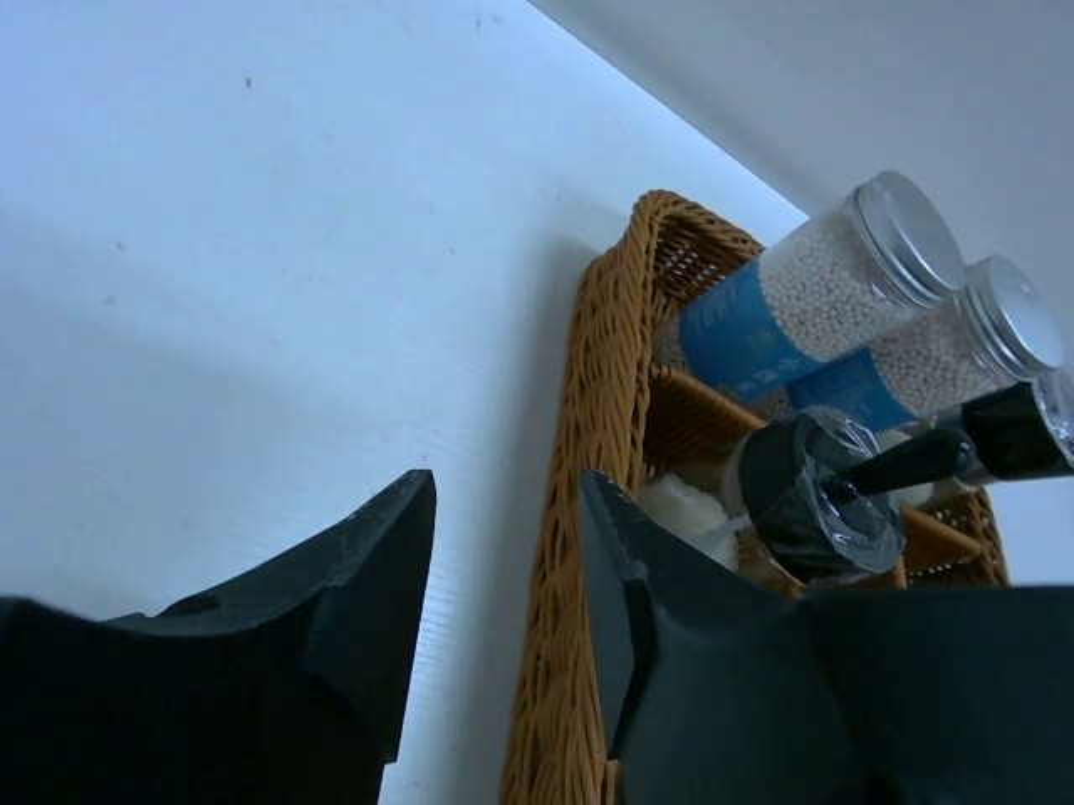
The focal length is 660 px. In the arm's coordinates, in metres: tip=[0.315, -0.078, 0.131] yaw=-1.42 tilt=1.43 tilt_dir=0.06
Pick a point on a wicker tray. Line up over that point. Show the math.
Wicker tray: at (635, 418)
Going straight down, the gripper lands at: (330, 595)
Gap right in the picture ≈ 0.096 m
Gap up in the picture ≈ 0.072 m
Picture right, in the arm's axes = (cos(yaw), sin(yaw)) = (cos(-1.42), sin(-1.42)) = (0.150, -0.989)
Picture up, in the arm's axes = (-sin(yaw), cos(yaw)) = (0.989, 0.150)
Move = gap right × picture right + gap up × picture up = 0.096 × (0.150, -0.989) + 0.072 × (0.989, 0.150) = (0.086, -0.084) m
Goal = tip + move = (0.315, -0.078) + (0.086, -0.084) = (0.401, -0.162) m
Distance to move = √(0.086² + (-0.084)²) = 0.120 m
Already lined up (within 0.02 m)? 0.120 ≥ 0.02, so no
